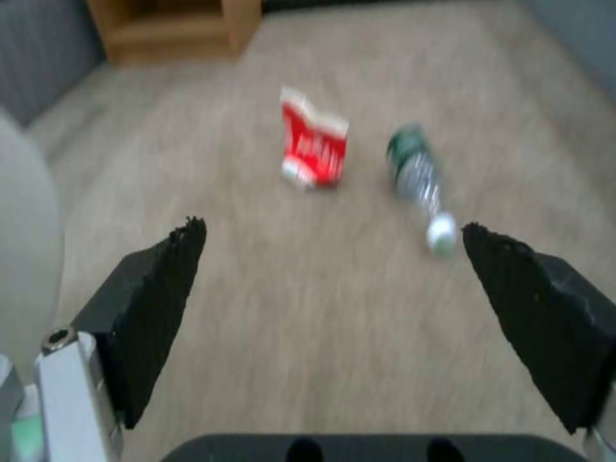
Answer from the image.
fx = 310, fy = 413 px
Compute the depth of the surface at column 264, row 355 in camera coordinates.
Its depth is about 324 mm.
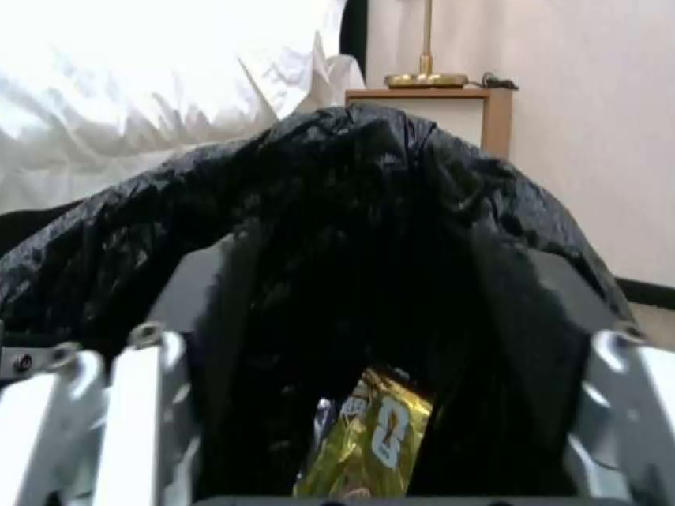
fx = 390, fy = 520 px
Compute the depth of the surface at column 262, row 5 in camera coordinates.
Its depth is about 1159 mm.
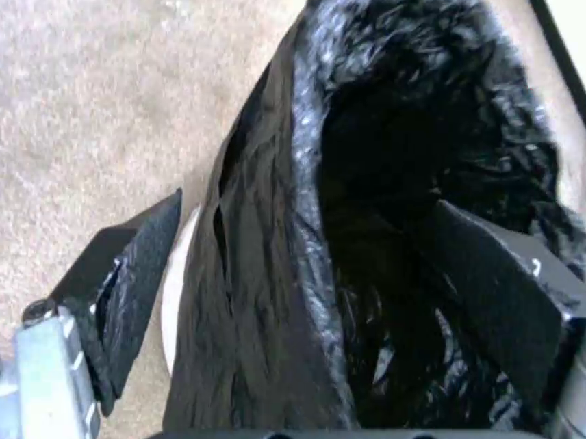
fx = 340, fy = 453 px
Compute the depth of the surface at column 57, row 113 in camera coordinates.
Its depth is about 316 mm.
